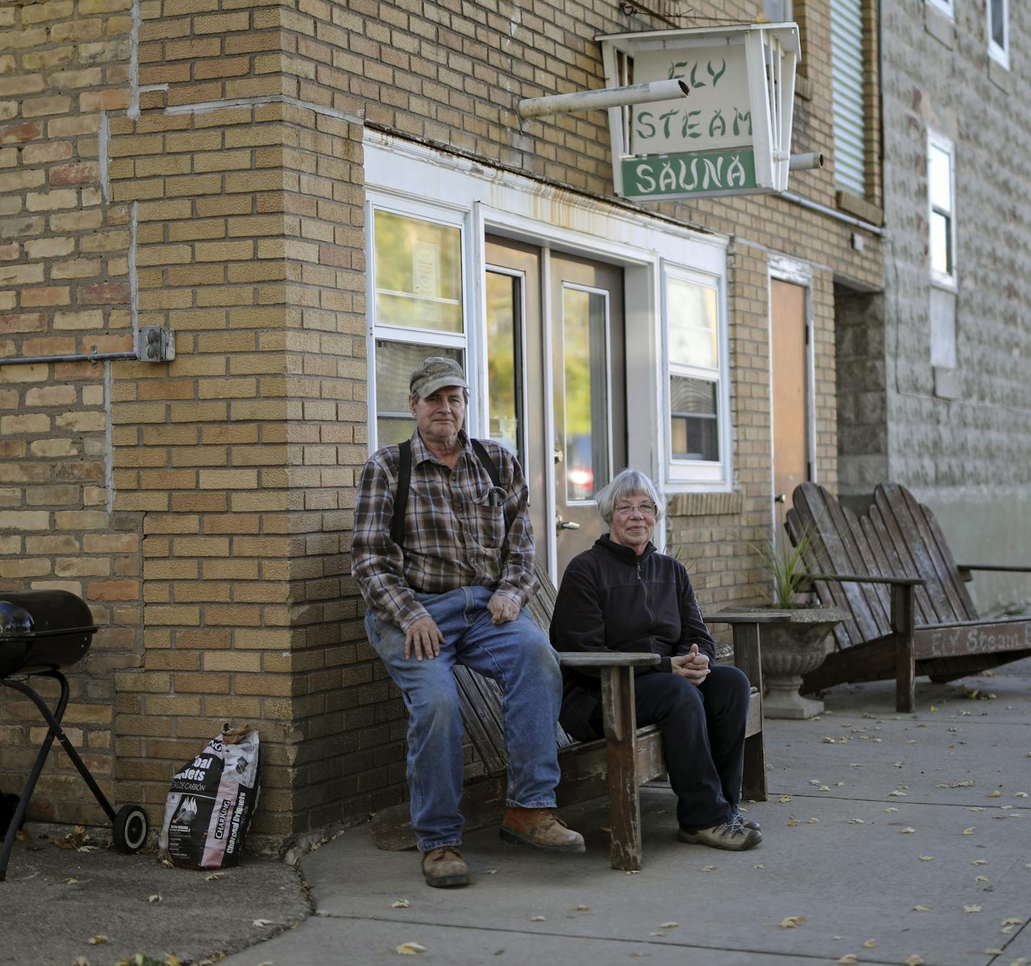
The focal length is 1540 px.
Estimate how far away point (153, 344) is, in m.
5.84
